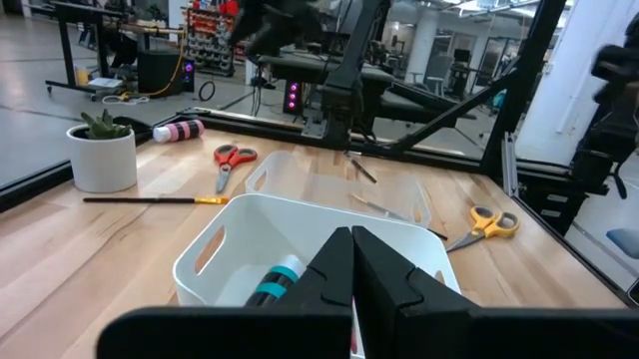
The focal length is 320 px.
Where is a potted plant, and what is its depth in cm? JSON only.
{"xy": [103, 140], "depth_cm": 40.1}
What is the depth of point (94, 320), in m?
0.253
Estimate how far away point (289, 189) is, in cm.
51.9
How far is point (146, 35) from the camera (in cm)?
385.3
